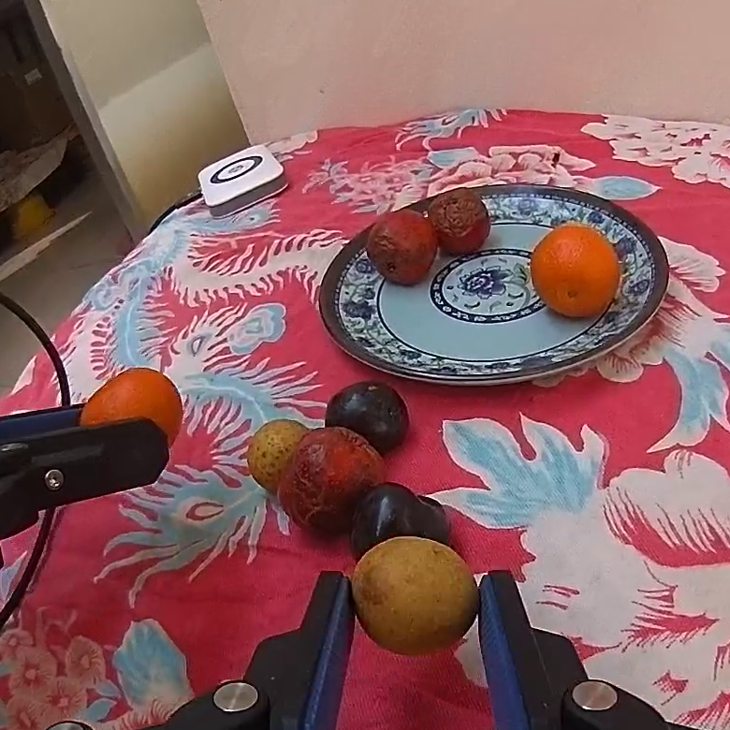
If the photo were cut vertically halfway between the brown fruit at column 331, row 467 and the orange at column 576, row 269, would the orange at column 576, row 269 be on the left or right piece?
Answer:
Right.
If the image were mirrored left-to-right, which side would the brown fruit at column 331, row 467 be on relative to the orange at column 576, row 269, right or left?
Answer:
Right.
